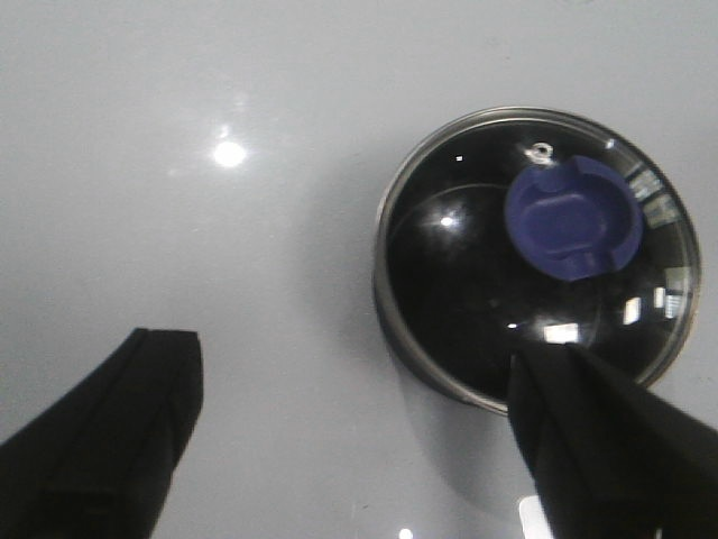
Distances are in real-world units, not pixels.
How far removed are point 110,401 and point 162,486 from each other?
15 mm

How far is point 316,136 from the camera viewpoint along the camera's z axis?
0.409 metres

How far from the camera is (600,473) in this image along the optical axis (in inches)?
3.05

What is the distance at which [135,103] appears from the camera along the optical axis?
40.8 centimetres

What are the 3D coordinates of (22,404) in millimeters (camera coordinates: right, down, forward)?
(-207, 98, 341)

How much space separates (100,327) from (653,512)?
1.158 feet

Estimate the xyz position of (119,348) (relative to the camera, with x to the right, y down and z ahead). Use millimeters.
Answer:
(-42, 18, 98)

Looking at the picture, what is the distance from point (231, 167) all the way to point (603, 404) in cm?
34.6

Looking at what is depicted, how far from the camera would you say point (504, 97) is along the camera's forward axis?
1.391 feet

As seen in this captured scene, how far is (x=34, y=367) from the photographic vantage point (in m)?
0.348

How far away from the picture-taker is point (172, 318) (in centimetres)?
36.3

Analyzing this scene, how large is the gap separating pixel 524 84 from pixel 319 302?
0.760 feet

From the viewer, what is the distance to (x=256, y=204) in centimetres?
39.0

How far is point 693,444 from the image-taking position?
0.073 meters

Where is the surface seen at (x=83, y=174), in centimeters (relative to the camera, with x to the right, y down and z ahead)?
(-19.4, -4.9, 39.0)

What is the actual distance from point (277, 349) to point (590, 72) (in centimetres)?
32.0

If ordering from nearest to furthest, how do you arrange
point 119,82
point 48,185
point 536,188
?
1. point 536,188
2. point 48,185
3. point 119,82

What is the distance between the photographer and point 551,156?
309 millimetres

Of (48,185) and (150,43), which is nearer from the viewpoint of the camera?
(48,185)

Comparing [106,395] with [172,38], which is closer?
[106,395]

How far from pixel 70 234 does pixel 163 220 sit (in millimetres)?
61

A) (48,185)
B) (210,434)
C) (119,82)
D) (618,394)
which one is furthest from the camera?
(119,82)

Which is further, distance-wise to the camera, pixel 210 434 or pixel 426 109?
pixel 426 109
